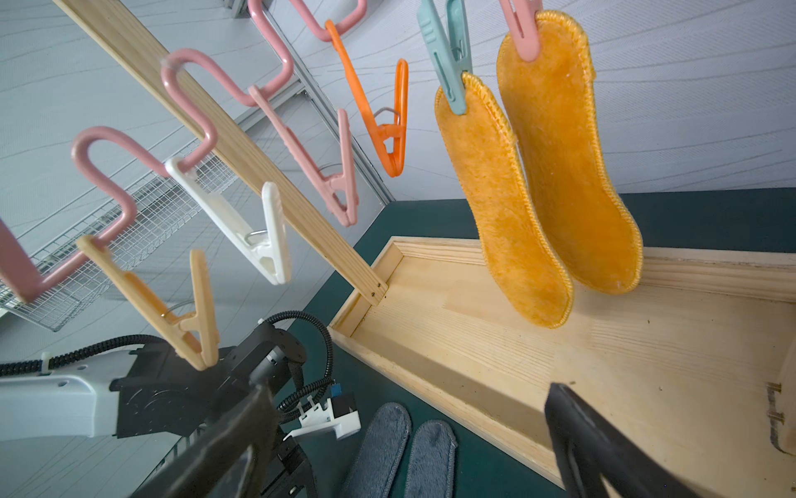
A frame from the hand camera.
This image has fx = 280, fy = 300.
As viewed from the wrist camera, by how much is the pink clothespin at pixel (520, 19) above or below the gripper's line, in centimetres?
12.4 cm up.

Ignoring left-right and up-down, how far ahead of the fingers along the tool axis is the pink clothespin at pixel (520, 19), in centimetres?
14.1 cm.

does the gripper need to shift right to line up with the pink clothespin at pixel (520, 19)
Yes.

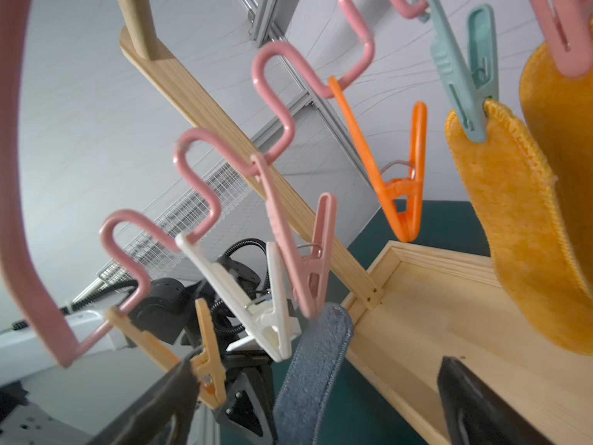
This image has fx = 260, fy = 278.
As viewed from the wrist camera, by how much is the pink clothespin at pixel (564, 23) above or below the gripper's line, in centimetres?
11.2 cm up.

Ignoring left-right and up-down, how far ahead of the fingers along the tool axis is the pink clothespin at pixel (564, 23), in centimetres?
8.2 cm.

does the gripper need to shift right to line up with the pink clothespin at pixel (564, 23)
Yes.

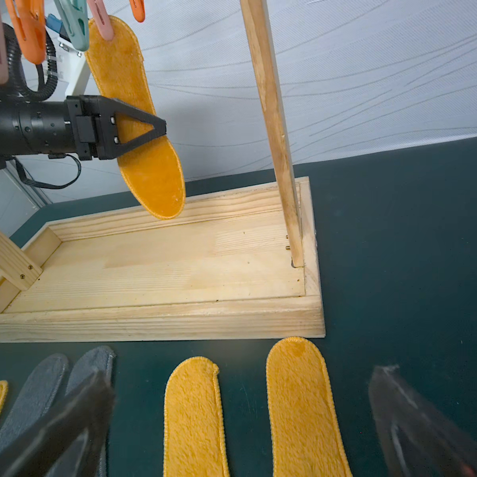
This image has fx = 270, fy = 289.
As viewed from the wrist camera, by how much is the pink clothespin at pixel (102, 22) above or below the gripper's line, in centimetres?
14.2 cm up.

Ignoring left-right and up-down, how far ahead of the fingers along the tool axis is the pink clothespin at pixel (102, 22), in centimetres?
24.9 cm.

does the gripper need to shift right to line up with the pink clothespin at pixel (102, 22)
No.

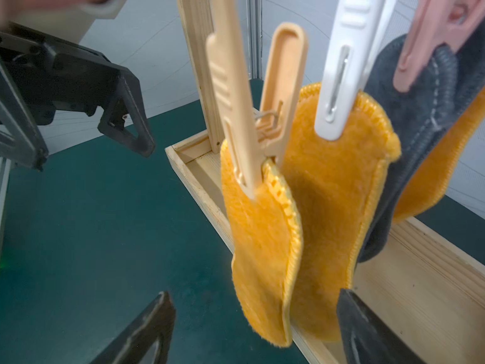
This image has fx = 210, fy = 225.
As viewed from the wrist camera, by how much is the white clothespin at pixel (361, 21) above or below the gripper's line, in centimetres?
10.1 cm up.

Ignoring left-right and up-down, how far ahead of the fingers along the tool axis is the white clothespin at pixel (361, 21), in centimetres?
2.3 cm.

does the gripper need to shift right to line up with the white clothespin at pixel (361, 21)
Yes.

